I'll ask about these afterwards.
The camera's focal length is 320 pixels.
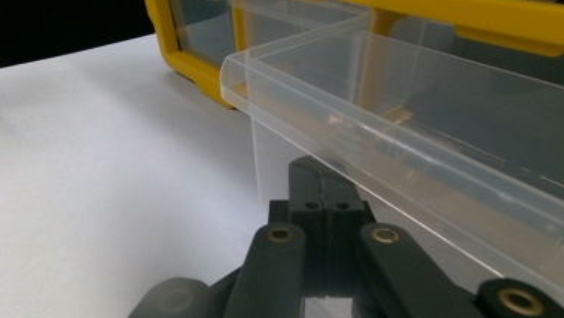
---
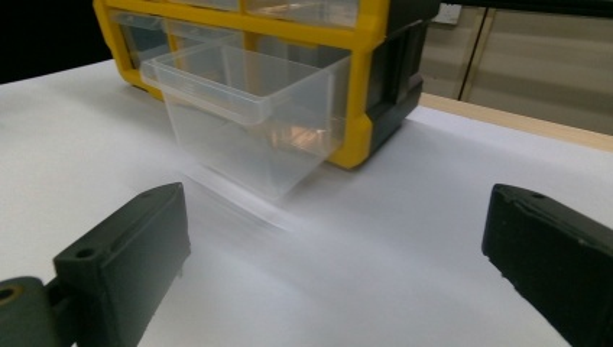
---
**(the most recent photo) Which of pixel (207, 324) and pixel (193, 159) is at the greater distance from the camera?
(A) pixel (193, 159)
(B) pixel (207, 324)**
(A) pixel (193, 159)

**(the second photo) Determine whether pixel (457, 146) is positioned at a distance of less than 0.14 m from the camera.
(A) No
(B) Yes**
(A) No

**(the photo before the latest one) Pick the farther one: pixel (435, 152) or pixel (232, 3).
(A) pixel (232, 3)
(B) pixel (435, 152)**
(A) pixel (232, 3)

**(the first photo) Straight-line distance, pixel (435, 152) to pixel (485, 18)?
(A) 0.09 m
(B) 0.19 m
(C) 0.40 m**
(A) 0.09 m

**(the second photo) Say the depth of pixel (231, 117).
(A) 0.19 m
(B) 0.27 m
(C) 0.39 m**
(A) 0.19 m

